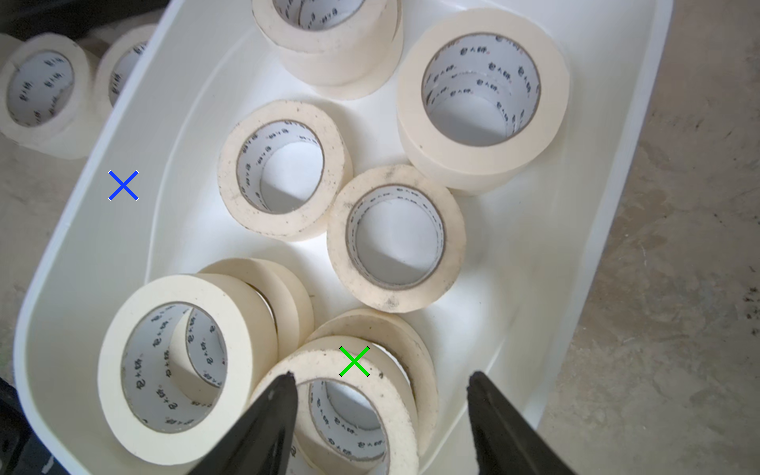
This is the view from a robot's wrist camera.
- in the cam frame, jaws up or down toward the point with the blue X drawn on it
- up
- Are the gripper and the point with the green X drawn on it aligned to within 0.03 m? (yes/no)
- no
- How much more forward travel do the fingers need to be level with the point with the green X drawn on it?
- 0.057 m
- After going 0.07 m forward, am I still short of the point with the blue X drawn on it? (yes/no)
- yes
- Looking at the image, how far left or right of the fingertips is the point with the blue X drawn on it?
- left by 0.201 m
